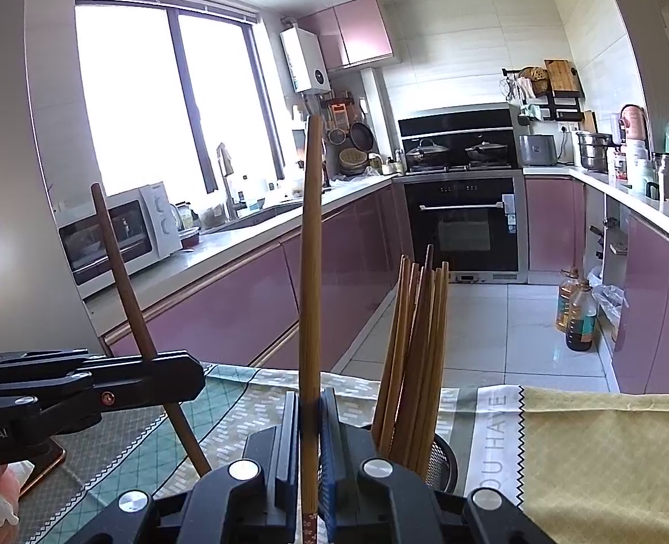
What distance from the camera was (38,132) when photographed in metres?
0.87

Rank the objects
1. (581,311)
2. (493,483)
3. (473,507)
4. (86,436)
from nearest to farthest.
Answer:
1. (473,507)
2. (493,483)
3. (86,436)
4. (581,311)

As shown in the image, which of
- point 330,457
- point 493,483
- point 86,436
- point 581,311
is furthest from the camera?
point 581,311

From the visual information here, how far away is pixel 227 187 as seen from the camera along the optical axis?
5.502 feet

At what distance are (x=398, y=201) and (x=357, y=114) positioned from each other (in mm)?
947

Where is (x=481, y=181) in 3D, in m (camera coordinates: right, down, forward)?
(0.965, -0.609, 2.133)

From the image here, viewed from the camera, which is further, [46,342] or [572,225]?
[572,225]

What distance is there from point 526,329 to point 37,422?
6.689 feet

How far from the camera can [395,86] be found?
2.62m

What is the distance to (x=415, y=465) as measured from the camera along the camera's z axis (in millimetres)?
193

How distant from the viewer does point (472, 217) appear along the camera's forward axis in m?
2.24

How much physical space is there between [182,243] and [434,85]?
233.4 centimetres

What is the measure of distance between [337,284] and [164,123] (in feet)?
3.97

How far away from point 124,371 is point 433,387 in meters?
0.17

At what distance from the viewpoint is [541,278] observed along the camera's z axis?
2150mm

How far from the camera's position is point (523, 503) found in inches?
8.30

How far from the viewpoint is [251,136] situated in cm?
223.4

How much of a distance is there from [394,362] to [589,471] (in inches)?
8.68

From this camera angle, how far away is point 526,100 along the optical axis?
2.17 m

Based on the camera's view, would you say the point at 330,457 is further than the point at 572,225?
No

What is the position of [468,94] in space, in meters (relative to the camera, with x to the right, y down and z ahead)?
(1.060, -1.410, 2.390)

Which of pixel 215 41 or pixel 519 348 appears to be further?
pixel 215 41

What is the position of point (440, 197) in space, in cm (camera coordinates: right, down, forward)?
(72.0, -51.2, 229.2)
